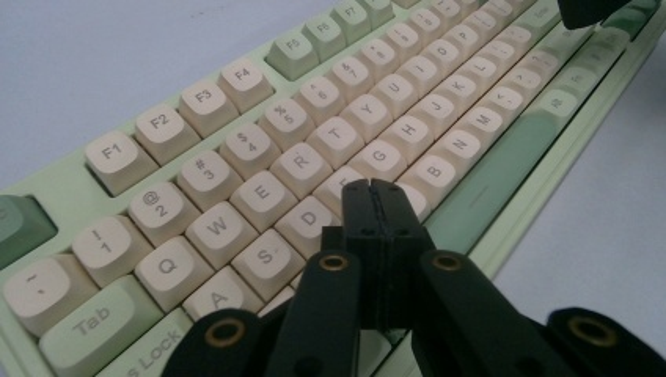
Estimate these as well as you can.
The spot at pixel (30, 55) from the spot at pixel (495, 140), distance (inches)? 10.2
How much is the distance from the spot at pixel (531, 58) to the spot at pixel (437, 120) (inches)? 2.8
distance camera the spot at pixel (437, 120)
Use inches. 5.7
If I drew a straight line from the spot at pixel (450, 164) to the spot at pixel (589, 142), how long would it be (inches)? 4.1
